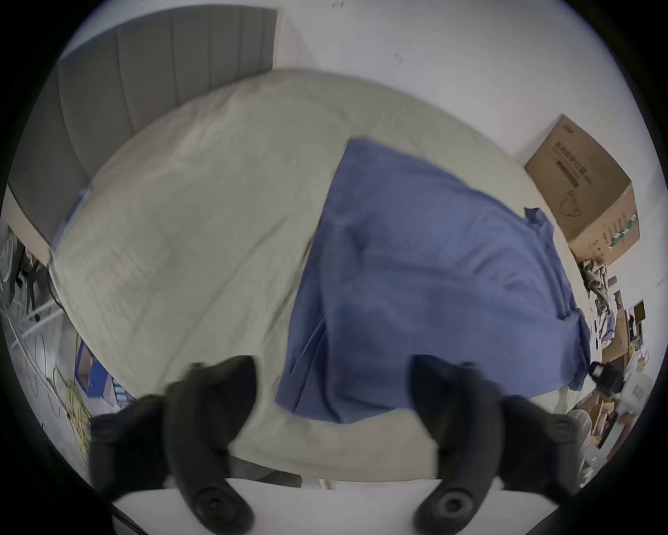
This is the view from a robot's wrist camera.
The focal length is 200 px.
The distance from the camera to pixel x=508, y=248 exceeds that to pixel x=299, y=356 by 10.7 centimeters.
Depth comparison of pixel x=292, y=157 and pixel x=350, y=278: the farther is pixel x=292, y=157.
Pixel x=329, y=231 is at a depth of 19.0 centimeters.
